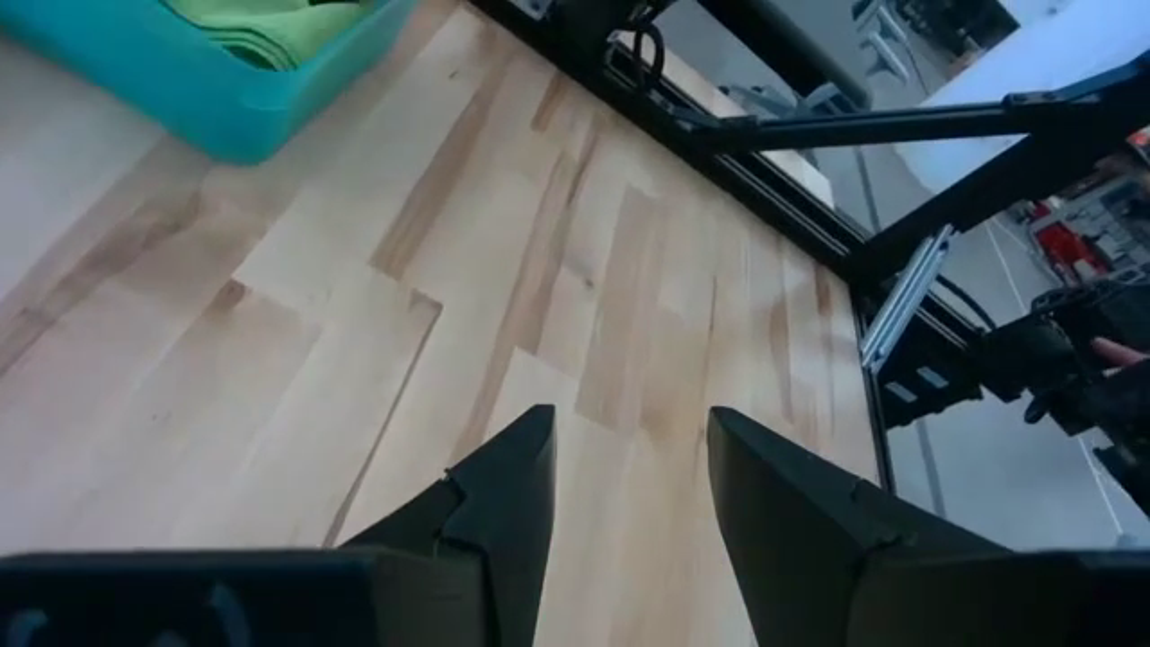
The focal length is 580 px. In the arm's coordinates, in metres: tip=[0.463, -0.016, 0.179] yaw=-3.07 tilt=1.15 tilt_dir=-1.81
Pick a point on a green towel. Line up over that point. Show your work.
Green towel: at (274, 33)
Spot straight below the gripper: (359, 618)
Error right in the picture ≈ -0.113 m
Error up in the picture ≈ 0.205 m
Picture right, in the arm's axes = (cos(yaw), sin(yaw)) = (cos(-3.07), sin(-3.07)) = (-0.997, -0.072)
Picture up, in the arm's axes = (-sin(yaw), cos(yaw)) = (0.072, -0.997)
Move = error right × picture right + error up × picture up = -0.113 × (-0.997, -0.072) + 0.205 × (0.072, -0.997) = (0.127, -0.196) m
New position = tip + move = (0.463, -0.016) + (0.127, -0.196) = (0.590, -0.212) m
Distance to move = √(0.127² + (-0.196)²) = 0.234 m
Lined up before the move (within 0.02 m)? 0.234 ≥ 0.02, so no
